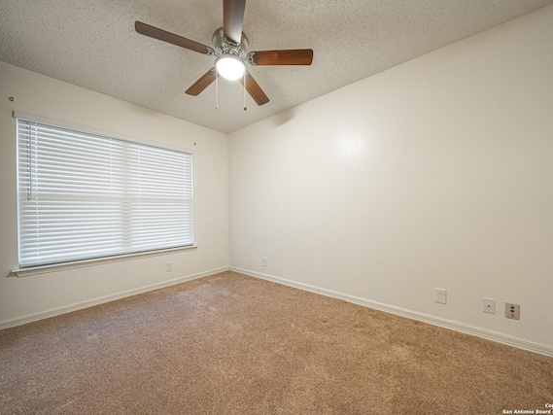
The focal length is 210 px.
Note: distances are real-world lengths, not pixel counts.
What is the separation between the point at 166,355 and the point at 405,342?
185cm

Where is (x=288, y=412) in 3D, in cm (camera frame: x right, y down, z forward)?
(6, 108, 113)

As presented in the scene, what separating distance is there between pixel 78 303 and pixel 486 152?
13.6 feet

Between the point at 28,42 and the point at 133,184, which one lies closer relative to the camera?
the point at 28,42

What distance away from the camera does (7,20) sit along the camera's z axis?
1.56 m

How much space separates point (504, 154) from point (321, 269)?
1.98m

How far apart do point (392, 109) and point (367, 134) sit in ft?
1.02

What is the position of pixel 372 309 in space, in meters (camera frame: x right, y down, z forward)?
(1.01, 1.08, 2.26)

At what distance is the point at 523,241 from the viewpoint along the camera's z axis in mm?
1602

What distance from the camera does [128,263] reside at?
2703 millimetres

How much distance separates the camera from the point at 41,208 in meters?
2.14

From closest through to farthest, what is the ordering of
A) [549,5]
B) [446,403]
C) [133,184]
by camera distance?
[446,403] → [549,5] → [133,184]

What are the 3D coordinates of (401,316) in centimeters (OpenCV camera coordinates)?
(123, 107, 210)

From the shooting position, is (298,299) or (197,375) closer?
(197,375)

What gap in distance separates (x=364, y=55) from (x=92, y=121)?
3.00 m

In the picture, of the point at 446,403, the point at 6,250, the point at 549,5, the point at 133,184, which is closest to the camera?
the point at 446,403

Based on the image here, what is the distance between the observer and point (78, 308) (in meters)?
2.30

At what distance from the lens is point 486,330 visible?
1720 millimetres

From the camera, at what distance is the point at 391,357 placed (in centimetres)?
154

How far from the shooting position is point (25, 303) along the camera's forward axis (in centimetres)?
203

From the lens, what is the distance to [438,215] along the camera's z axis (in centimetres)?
193

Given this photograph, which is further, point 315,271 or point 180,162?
point 180,162

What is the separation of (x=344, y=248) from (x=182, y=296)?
2071 mm
